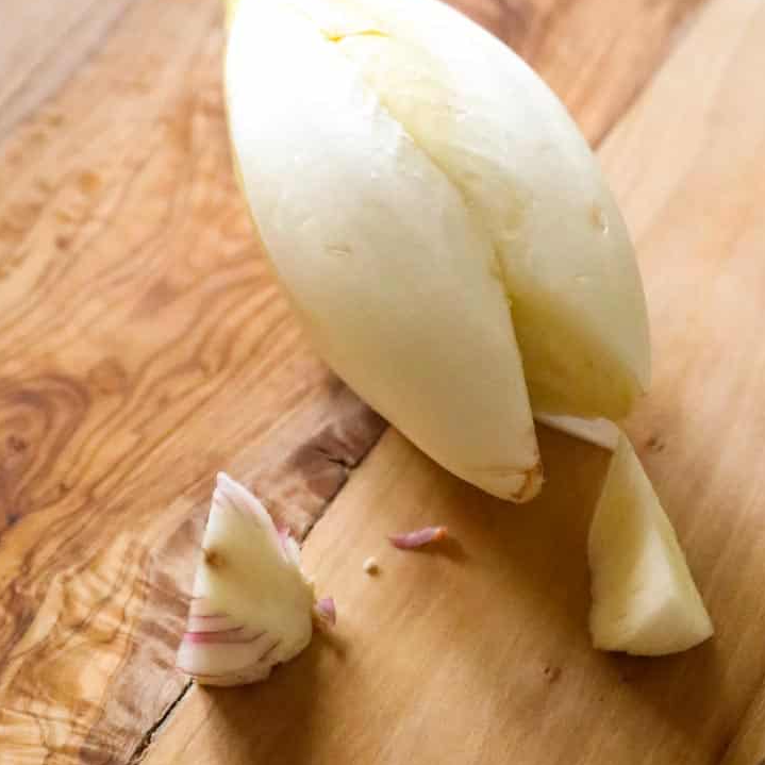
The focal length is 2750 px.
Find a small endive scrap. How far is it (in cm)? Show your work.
Position in the image: (246, 595)
Opposite edges: (243, 684), (246, 487)
Apparent span = √((246 − 243)² + (684 − 487)²) = 197 px
Real span ≈ 3.0 cm
Depth = focal length × real span / apparent span = 2750 × 3.0 / 197 = 41.9 cm
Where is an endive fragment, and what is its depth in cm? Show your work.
Position in the image: (641, 569)
Opposite edges: (617, 442), (658, 658)
Apparent span = √((658 − 617)² + (658 − 442)²) = 220 px
Real span ≈ 3.4 cm
Depth = focal length × real span / apparent span = 2750 × 3.4 / 220 = 42.5 cm
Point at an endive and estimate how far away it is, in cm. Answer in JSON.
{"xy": [430, 219], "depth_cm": 41.5}
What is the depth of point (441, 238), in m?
0.415
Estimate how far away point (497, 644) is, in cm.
43.1
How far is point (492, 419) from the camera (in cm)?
41.9
